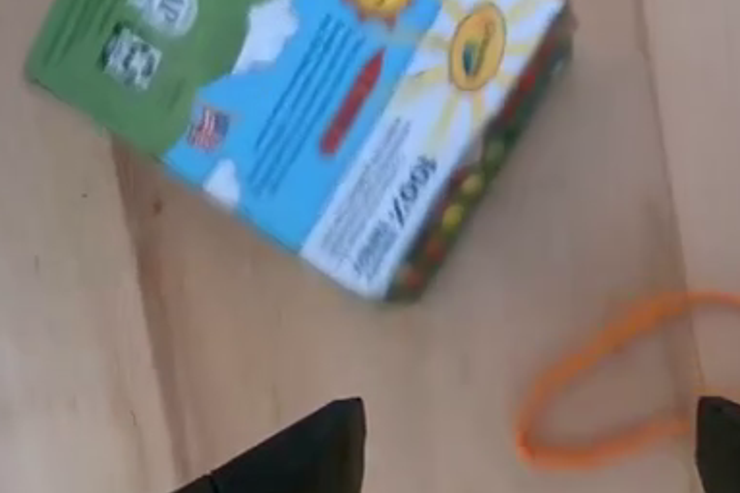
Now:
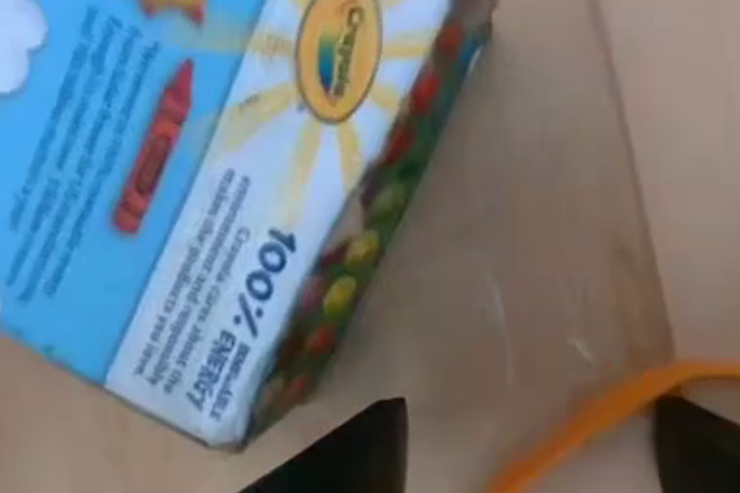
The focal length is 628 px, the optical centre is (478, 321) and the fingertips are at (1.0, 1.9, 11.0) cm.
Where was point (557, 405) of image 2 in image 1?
[596, 317]
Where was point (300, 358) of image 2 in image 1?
[422, 257]
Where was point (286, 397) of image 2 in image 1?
[410, 283]
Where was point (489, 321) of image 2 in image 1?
[552, 250]
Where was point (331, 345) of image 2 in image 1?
[441, 254]
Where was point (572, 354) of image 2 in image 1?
[610, 279]
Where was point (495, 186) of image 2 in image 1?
[565, 155]
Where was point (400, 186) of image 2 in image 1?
[502, 146]
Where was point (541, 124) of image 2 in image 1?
[600, 119]
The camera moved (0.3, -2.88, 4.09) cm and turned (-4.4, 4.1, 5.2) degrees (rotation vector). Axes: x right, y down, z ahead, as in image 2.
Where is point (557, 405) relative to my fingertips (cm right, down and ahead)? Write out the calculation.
Match in image 1: (596, 317)
Lens distortion: small
Without the rotation = (596, 317) rotated by (4.4, -4.1, -5.2) degrees = (547, 260)
Parallax in y = 260 - 405 = -145 px
Pixels from centre = 260 - 321 = -61 px
Depth = (focal length * move down - pixels from centre * move ahead) / parallax = (628 * (-2.88) - (-61) * 4.09) / (-145) = (-1808.64 - (-249.49)) / (-145) = -1559.15 / (-145) = 10.8 cm
Right of the camera = (x - centre x) * depth / focal length = (557 - 478) * 10.8 / 628 = 1.4 cm
Down from the camera = (y - centre y) * depth / focal length = (405 - 321) * 10.8 / 628 = 1.4 cm
Offset = (right, down, depth) - fingertips = (1.4, 1.4, 10.8) - (1.0, 1.9, 11.0) = (0.4, -0.5, -0.2) cm
Would the fingertips close on that exact spot? yes
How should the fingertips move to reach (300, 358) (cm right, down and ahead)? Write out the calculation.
Match in image 1: (422, 257)
Lens distortion: small
Without the rotation = (422, 257) rotated by (4.4, -4.1, -5.2) degrees = (368, 215)
Parallax in y = 215 - 358 = -143 px
Pixels from centre = 215 - 321 = -106 px
Depth = (focal length * move down - pixels from centre * move ahead) / parallax = (628 * (-2.88) - (-106) * 4.09) / (-143) = (-1808.64 - (-433.54)) / (-143) = -1375.1 / (-143) = 9.6 cm
Right of the camera = (x - centre x) * depth / focal length = (300 - 478) * 9.6 / 628 = -2.7 cm
Down from the camera = (y - centre y) * depth / focal length = (358 - 321) * 9.6 / 628 = 0.6 cm
Offset = (right, down, depth) - fingertips = (-2.7, 0.6, 9.6) - (1.0, 1.9, 11.0) = (-3.7, -1.3, -1.4) cm
Would the fingertips close on that exact spot? maybe
